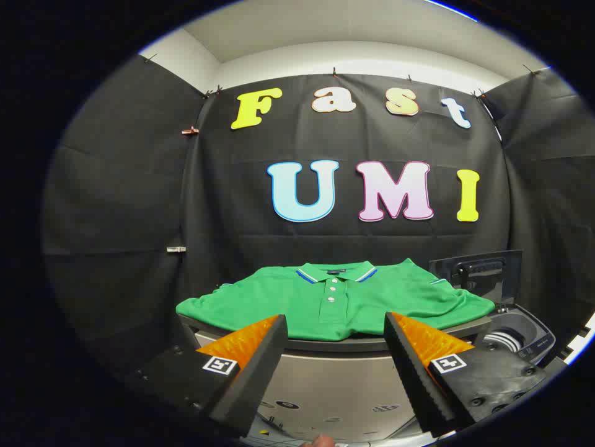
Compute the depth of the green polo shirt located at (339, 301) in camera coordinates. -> 25 centimetres.
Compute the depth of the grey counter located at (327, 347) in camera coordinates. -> 18 centimetres.
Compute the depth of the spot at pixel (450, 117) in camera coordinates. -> 79 centimetres.
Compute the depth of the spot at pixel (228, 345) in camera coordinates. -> 9 centimetres.
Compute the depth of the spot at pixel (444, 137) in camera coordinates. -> 80 centimetres.
